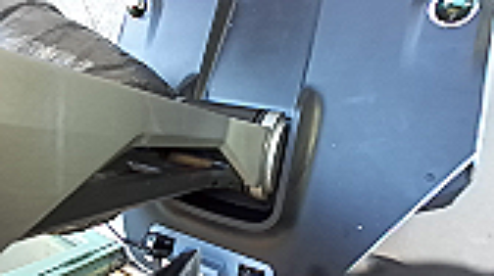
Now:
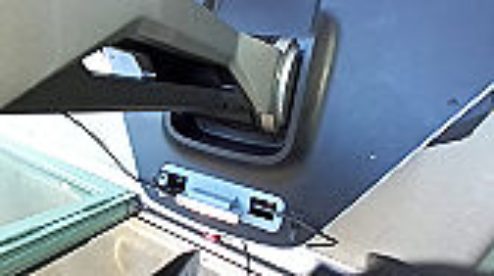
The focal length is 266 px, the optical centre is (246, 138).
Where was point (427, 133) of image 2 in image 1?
[409, 206]
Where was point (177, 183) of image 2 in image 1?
[165, 245]
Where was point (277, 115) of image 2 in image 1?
[266, 184]
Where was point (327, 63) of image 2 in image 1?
[313, 133]
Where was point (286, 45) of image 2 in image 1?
[274, 120]
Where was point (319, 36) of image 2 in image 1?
[304, 111]
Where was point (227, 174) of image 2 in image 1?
[217, 239]
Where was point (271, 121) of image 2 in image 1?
[260, 191]
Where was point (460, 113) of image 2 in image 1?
[436, 189]
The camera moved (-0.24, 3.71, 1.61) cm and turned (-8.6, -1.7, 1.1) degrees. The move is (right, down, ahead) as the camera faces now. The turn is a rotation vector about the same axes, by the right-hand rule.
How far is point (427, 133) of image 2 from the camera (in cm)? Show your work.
In image 1: (409, 206)
Lens distortion: small
With the camera's turn undone = (409, 206) rotated by (8.6, 1.7, -1.1) degrees = (417, 162)
Disparity in y = 162 − 133 = 29 px
Pixels from centre = 162 − 138 = 24 px
Depth = (focal length × move down − pixels from centre × move ahead) / disparity = (266 × 3.71 − 24 × 1.61) / 29 = (986.86 − 38.64) / 29 = 948.22 / 29 = 32.7 cm
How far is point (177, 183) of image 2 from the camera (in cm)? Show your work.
In image 1: (165, 245)
Lens distortion: small
With the camera's turn undone = (165, 245) rotated by (8.6, 1.7, -1.1) degrees = (179, 202)
Disparity in y = 202 − 183 = 19 px
Pixels from centre = 202 − 138 = 64 px
Depth = (focal length × move down − pixels from centre × move ahead) / disparity = (266 × 3.71 − 64 × 1.61) / 19 = (986.86 − 103.04) / 19 = 883.82 / 19 = 46.5 cm
